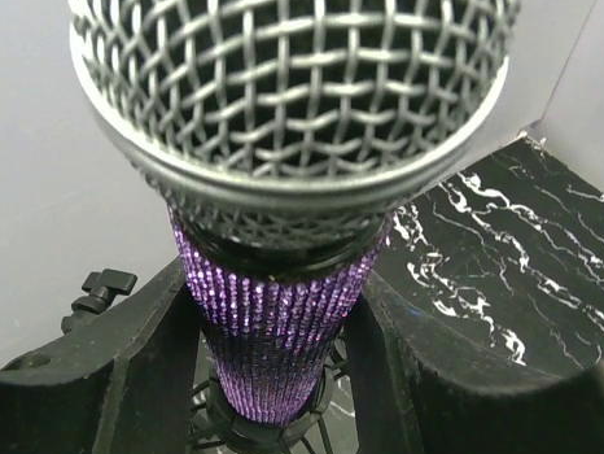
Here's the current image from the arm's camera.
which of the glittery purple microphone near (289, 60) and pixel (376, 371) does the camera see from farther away pixel (376, 371)
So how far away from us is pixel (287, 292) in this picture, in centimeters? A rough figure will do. 9
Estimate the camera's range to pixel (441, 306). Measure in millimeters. 561
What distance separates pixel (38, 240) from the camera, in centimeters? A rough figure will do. 36
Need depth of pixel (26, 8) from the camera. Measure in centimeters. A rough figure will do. 26
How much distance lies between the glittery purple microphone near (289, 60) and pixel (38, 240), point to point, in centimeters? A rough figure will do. 37
